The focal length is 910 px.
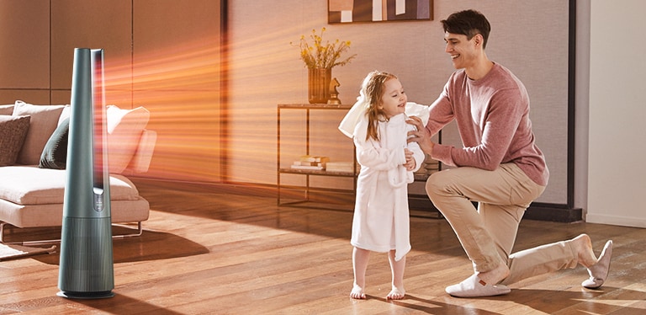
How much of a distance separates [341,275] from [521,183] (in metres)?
1.01

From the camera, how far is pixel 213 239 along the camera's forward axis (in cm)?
539

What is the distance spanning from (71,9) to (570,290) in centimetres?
640

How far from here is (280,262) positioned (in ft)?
15.3

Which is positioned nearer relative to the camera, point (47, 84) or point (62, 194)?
point (62, 194)

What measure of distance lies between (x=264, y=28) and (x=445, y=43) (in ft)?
5.79

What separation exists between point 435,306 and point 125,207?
2279mm

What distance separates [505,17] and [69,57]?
4.56 m

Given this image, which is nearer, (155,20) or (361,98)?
(361,98)

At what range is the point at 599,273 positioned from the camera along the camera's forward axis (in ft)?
13.1

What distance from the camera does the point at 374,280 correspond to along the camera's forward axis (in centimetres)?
422

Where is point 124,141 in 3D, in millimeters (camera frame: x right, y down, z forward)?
(-1243, -103, 5719)

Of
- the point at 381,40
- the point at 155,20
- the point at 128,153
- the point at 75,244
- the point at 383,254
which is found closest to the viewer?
the point at 75,244

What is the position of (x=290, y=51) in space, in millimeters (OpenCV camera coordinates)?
(-270, -881, 7609)

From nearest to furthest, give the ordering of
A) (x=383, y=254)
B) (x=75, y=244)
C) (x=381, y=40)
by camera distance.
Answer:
(x=75, y=244) < (x=383, y=254) < (x=381, y=40)

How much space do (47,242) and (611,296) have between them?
10.1 ft

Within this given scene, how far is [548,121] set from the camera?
6.28 m

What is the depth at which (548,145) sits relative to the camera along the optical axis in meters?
6.30

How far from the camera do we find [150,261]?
4.68 meters

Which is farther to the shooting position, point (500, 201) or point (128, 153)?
point (128, 153)

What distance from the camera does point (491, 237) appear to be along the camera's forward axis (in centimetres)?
379

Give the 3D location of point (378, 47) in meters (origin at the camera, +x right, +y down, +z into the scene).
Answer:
(0.43, -0.85, 7.06)

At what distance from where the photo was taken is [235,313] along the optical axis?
3553mm
